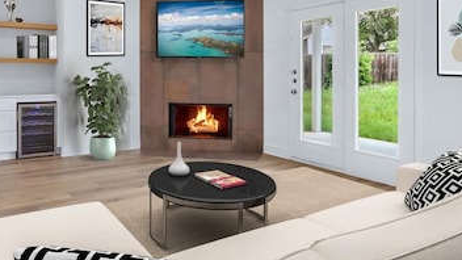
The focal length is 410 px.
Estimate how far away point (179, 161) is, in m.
2.908
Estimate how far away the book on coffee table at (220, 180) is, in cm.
281.0
